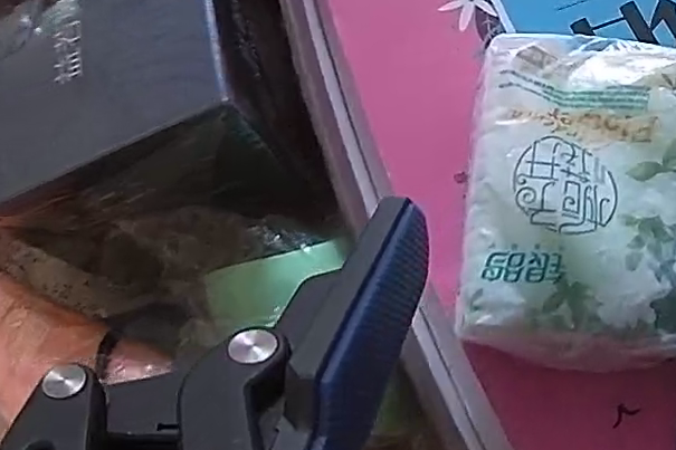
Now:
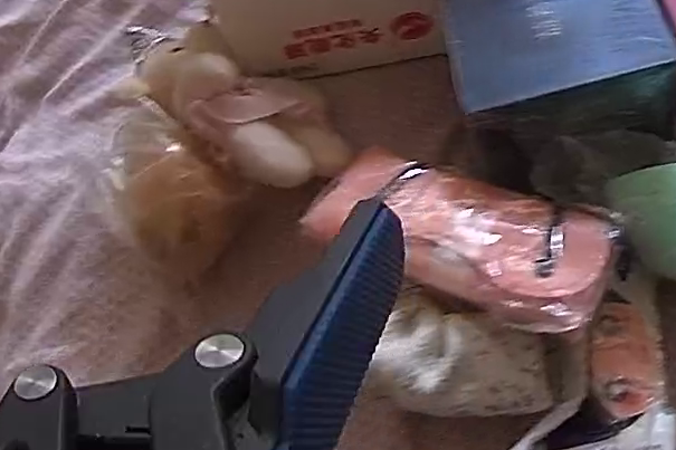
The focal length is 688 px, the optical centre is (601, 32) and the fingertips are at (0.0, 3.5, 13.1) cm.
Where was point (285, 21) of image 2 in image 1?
out of view
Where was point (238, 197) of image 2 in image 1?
out of view
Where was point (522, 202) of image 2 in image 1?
[74, 329]
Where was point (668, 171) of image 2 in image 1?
[257, 271]
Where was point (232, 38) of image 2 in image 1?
out of view
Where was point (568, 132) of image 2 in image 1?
[127, 214]
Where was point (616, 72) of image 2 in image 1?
[148, 129]
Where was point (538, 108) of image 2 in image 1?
[68, 190]
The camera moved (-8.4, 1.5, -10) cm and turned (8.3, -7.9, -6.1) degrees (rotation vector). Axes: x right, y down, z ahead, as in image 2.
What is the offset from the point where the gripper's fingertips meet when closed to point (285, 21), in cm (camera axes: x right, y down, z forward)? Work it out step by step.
In image 1: out of view, so can't triangulate
Depth by eye ≈ 25.2 cm
Right of the camera ≈ -12.5 cm
Down from the camera ≈ -0.4 cm
Offset = (right, down, depth) - fingertips = (-12.5, -0.4, 25.2) - (0.0, 3.5, 13.1) = (-12.5, -3.9, 12.1) cm
Would the fingertips close on that exact spot? no
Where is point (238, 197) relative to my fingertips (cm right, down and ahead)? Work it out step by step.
In image 1: out of view, so can't triangulate
Depth by eye ≈ 21.1 cm
Right of the camera ≈ -12.6 cm
Down from the camera ≈ 5.8 cm
Offset = (right, down, depth) - fingertips = (-12.6, 5.8, 21.1) - (0.0, 3.5, 13.1) = (-12.6, 2.3, 8.0) cm
Would the fingertips close on that exact spot? no
